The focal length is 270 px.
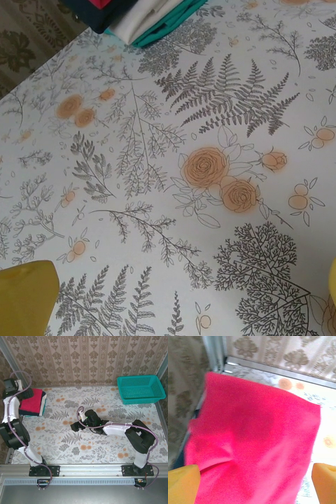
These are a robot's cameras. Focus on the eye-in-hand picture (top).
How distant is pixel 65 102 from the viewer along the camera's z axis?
36.8cm

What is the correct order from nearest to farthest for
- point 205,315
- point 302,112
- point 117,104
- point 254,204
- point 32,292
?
point 32,292
point 205,315
point 254,204
point 302,112
point 117,104

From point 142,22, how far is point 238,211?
10.24 inches

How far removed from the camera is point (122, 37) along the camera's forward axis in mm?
336

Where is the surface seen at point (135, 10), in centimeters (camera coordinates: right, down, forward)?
(-3.8, -18.6, 32.4)

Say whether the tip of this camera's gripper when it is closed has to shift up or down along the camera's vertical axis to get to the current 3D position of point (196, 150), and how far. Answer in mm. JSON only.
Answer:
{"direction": "up", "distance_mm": 52}

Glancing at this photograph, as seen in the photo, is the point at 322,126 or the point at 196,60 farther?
the point at 196,60

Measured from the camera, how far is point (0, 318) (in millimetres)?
72

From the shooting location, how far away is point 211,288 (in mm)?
183

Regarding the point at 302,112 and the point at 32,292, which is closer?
the point at 32,292

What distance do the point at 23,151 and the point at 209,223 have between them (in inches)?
10.24

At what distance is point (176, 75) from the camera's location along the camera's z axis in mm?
308

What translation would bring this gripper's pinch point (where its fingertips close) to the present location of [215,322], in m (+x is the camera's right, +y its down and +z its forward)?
(0.021, 0.063, 0.079)

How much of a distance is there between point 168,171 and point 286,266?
0.123 m

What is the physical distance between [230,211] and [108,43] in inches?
12.74

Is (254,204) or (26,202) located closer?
(254,204)

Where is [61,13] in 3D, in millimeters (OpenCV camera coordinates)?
(-185, -271, 489)

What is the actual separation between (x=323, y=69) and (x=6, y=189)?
1.161ft

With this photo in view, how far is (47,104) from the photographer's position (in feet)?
1.251

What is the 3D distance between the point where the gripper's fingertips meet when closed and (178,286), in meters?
0.110

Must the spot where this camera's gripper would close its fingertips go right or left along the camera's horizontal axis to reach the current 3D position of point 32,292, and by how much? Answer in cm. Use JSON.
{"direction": "left", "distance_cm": 4.9}

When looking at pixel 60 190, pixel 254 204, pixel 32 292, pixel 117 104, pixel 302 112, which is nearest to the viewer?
pixel 32 292

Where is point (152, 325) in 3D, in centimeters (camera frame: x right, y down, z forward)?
(-1.1, 10.7, 18.7)

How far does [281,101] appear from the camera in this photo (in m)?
0.235

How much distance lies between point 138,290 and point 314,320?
0.119 metres

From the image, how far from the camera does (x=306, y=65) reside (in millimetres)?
244

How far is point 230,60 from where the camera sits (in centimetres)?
28.6
